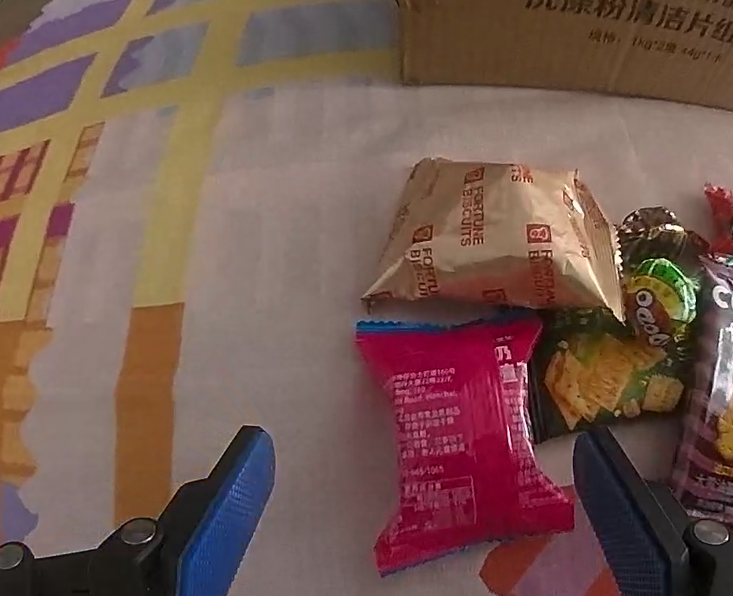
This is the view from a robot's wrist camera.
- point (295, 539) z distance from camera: 136 mm.
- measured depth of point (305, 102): 219 mm.
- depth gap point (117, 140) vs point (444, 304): 66 mm.
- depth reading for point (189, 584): 66 mm.
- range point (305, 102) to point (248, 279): 95 mm.
